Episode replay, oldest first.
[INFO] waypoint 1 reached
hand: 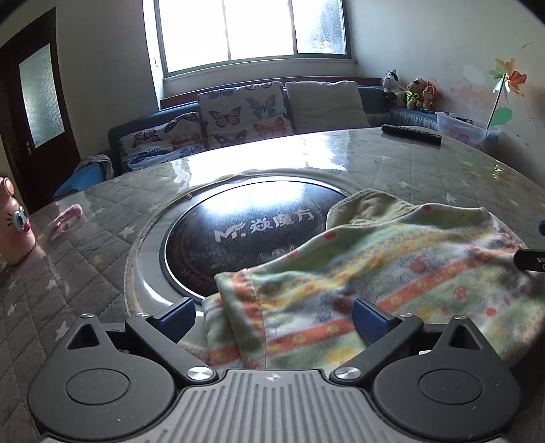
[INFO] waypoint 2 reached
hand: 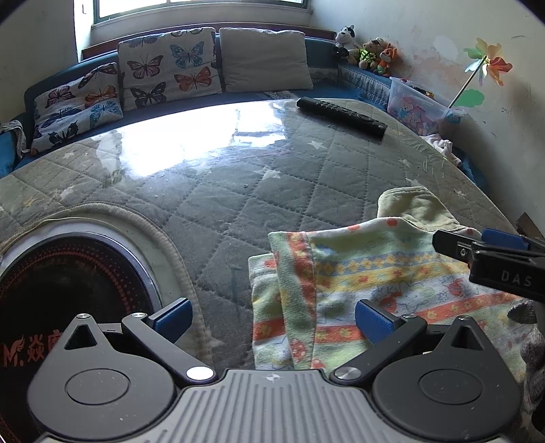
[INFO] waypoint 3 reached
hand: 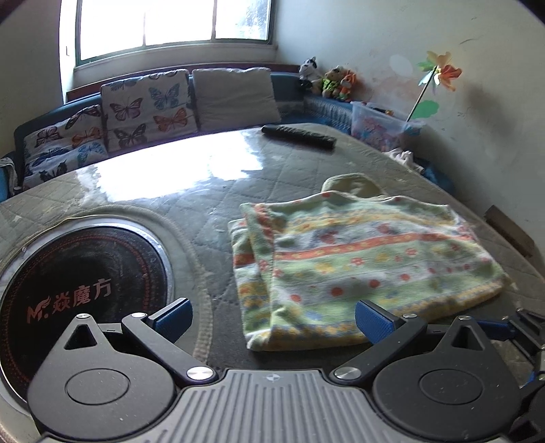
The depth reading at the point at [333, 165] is 426 mm.
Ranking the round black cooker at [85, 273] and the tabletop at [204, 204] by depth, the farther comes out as the tabletop.
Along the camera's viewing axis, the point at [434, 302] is 186 mm out.
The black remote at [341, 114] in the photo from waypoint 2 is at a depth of 382 mm.
